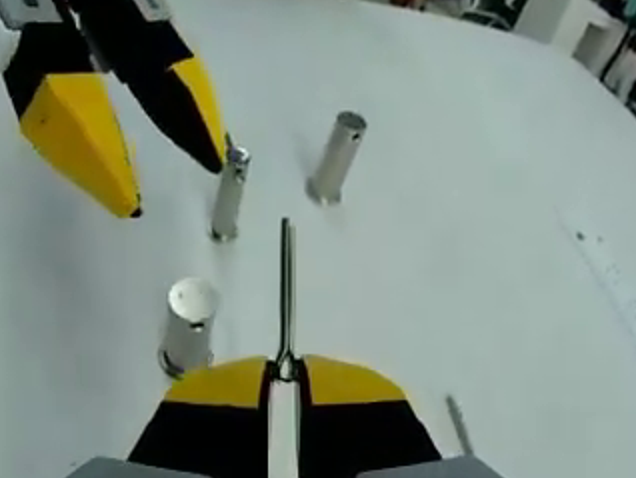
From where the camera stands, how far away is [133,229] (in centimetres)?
23.2

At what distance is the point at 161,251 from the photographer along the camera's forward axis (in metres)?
0.230

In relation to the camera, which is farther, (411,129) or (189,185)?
(411,129)

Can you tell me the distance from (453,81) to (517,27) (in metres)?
3.360

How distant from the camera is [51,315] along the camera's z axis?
0.603 ft

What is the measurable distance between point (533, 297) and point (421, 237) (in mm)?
104

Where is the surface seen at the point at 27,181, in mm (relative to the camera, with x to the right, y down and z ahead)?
(-185, -31, 224)

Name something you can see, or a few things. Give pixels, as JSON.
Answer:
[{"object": "cotter pin", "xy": [285, 283]}]

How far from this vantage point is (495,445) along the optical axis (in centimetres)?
21.3

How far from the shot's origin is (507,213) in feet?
1.146

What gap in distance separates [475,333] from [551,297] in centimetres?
9.3

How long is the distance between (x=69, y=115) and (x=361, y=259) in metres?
0.200

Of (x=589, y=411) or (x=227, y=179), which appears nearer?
(x=227, y=179)

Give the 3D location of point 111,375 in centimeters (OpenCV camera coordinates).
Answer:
(-9.6, 6.9, 17.9)

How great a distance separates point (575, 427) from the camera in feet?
0.761

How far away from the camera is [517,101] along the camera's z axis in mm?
522

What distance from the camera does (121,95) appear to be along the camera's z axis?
30.0 cm

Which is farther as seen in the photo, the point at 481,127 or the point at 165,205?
the point at 481,127
